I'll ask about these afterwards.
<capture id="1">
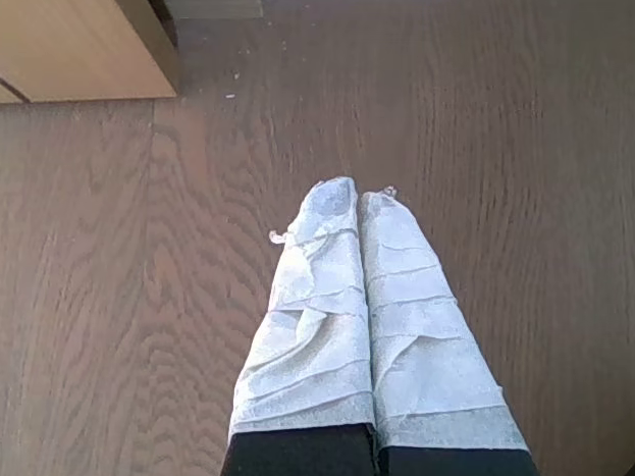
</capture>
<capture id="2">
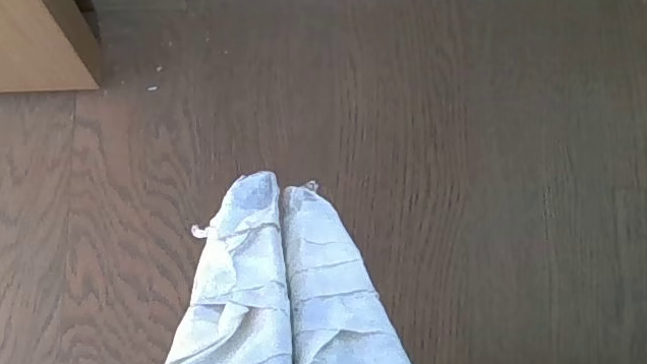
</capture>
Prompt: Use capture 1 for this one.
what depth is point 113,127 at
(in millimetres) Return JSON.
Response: {"estimate_mm": 681}

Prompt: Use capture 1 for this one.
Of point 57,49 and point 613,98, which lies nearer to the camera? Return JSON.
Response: {"estimate": "point 57,49"}

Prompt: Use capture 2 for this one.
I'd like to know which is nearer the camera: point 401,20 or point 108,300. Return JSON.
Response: {"estimate": "point 108,300"}

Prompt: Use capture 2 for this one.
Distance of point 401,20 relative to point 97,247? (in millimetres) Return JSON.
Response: {"estimate_mm": 387}

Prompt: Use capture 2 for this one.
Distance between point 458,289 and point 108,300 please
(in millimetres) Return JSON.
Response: {"estimate_mm": 338}

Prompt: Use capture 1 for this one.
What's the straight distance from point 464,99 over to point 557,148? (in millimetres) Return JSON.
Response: {"estimate_mm": 104}

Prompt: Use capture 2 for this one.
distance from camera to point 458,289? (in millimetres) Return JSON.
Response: {"estimate_mm": 661}

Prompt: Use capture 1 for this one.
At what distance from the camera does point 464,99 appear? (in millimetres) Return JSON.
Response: {"estimate_mm": 683}

